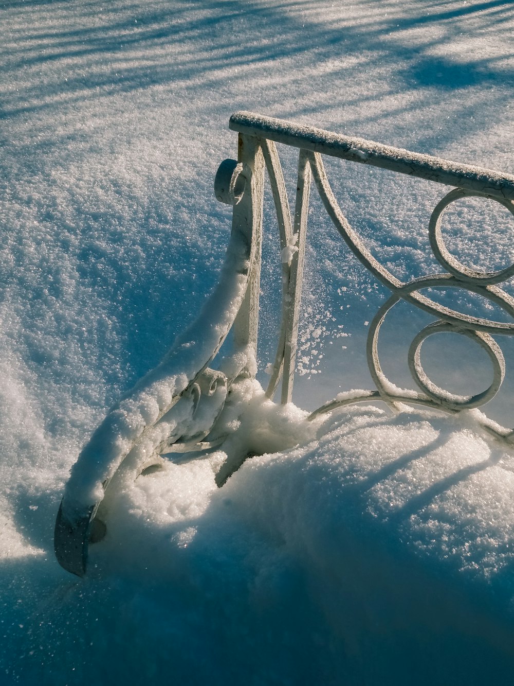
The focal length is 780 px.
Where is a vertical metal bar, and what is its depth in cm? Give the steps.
Location: (285, 243)
Edges: (271, 140), (273, 396)
Size in the image = sqrt((273 - 271)^2 + (396 - 140)^2) = 256 px
Real size: about 31.0 cm
Depth = focal length * real size / size in the image = 780 * 31.0 / 256 = 94.5 cm
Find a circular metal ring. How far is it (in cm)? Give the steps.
Location: (441, 391)
Edges: (408, 352), (502, 381)
Size in the image = sqrt((502 - 408)^2 + (381 - 352)^2) = 98 px
Real size: about 11.5 cm
Depth = focal length * real size / size in the image = 780 * 11.5 / 98 = 91.5 cm
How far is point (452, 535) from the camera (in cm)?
80.5
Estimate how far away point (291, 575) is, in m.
0.846
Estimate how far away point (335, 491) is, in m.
0.862
